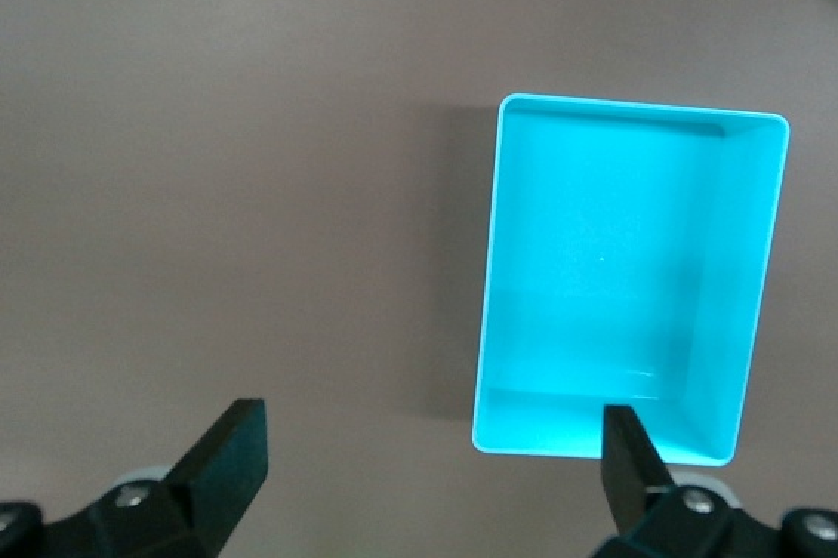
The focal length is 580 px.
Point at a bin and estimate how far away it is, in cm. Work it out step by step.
Pixel: (628, 279)
Endpoints: (486, 271), (761, 294)
Apparent span = √((761 - 486)² + (294 - 271)²) = 276 px
Real span ≈ 25.7 cm
Distance = focal length × real span / apparent span = 580 × 25.7 / 276 = 54.0 cm
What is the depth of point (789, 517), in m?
0.099
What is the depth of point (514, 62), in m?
0.558
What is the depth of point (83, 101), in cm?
55.8
